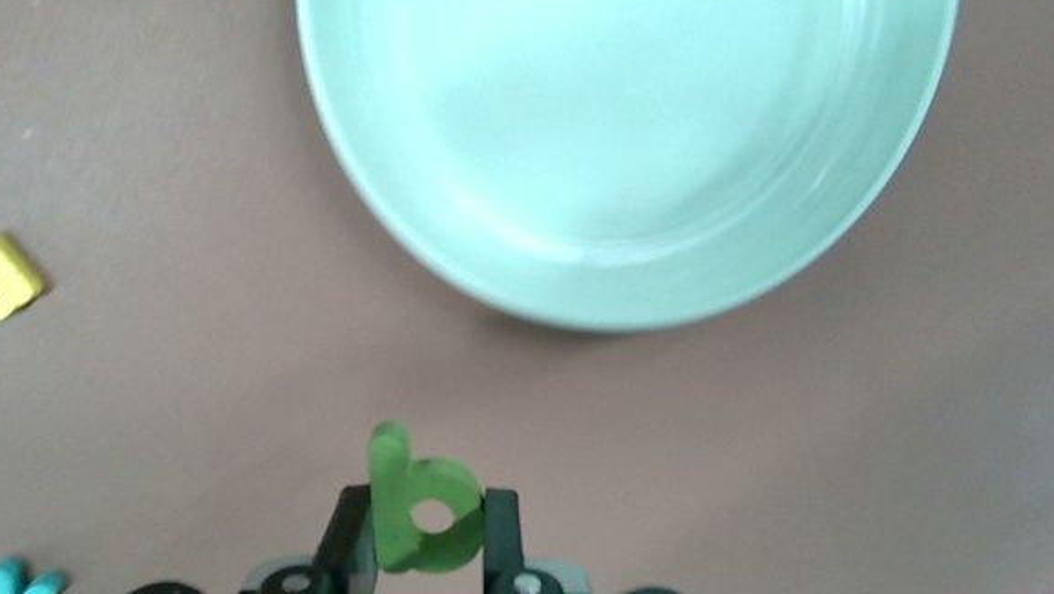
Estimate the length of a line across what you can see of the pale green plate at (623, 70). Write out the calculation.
Physical size: about 19.3 cm
Edge pixels: (311, 82), (936, 82)
Size in pixels = 936 - 311 = 625 px
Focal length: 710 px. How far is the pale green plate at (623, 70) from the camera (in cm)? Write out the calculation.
Distance = focal length * physical size / size in pixels = 710 * 19.3 / 625 = 21.9 cm
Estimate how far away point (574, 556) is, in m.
0.28
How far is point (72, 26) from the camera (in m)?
0.21
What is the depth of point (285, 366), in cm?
24.8
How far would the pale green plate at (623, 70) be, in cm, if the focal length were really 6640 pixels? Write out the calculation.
Distance = focal length * physical size / size in pixels = 6640 * 19.3 / 625 = 205.0 cm
